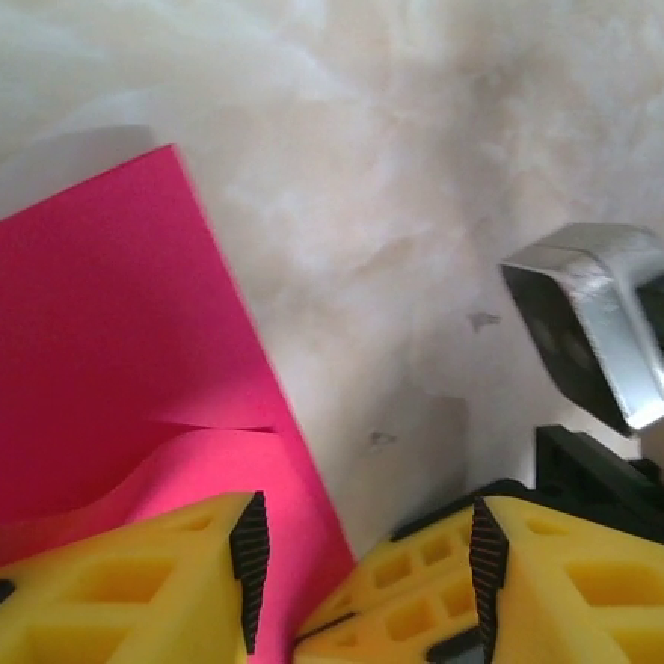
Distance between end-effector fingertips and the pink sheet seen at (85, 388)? My estimate: 5.1 centimeters.
